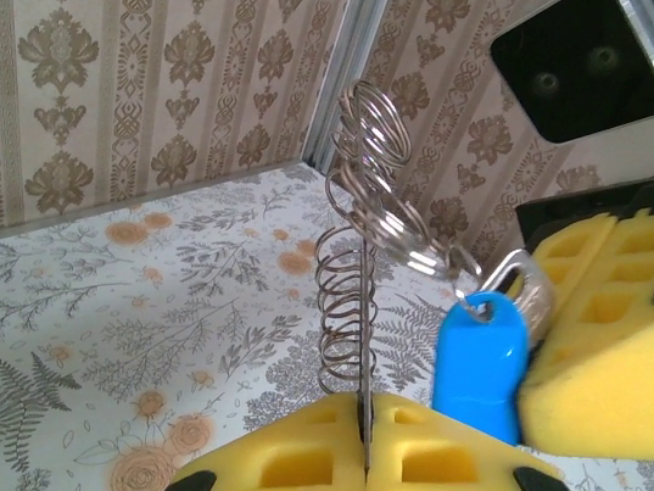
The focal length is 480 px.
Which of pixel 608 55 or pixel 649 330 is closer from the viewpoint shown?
pixel 649 330

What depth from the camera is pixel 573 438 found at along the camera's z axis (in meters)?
0.094

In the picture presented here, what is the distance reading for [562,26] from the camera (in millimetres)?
124

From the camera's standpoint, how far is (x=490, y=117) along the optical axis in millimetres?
653

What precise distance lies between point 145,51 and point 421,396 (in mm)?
446

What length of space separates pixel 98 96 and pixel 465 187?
1.621 ft

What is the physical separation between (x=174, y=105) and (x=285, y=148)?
251mm

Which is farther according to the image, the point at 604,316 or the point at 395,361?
the point at 395,361

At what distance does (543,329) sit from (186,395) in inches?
13.04

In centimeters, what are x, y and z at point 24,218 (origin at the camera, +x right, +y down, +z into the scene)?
(-30.9, -2.8, 50.1)

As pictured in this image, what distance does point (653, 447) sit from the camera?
0.091m

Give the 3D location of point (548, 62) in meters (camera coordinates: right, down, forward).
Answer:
(0.064, -0.053, 0.133)

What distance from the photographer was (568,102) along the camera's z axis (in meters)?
0.137

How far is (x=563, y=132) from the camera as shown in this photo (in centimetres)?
14.5

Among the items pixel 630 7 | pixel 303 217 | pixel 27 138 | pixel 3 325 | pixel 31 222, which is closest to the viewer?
pixel 630 7

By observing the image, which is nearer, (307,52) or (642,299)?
(642,299)

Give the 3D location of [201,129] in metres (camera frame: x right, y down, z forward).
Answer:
(-0.161, -0.149, 0.620)

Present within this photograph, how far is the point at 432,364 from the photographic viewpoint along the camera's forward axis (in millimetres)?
505

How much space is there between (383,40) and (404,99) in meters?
0.095

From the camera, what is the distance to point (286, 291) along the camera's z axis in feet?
1.679

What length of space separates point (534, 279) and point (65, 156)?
51.3 centimetres

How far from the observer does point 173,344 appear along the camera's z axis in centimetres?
41.3

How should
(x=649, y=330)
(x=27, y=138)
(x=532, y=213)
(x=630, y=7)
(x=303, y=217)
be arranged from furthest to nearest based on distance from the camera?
1. (x=303, y=217)
2. (x=27, y=138)
3. (x=532, y=213)
4. (x=630, y=7)
5. (x=649, y=330)
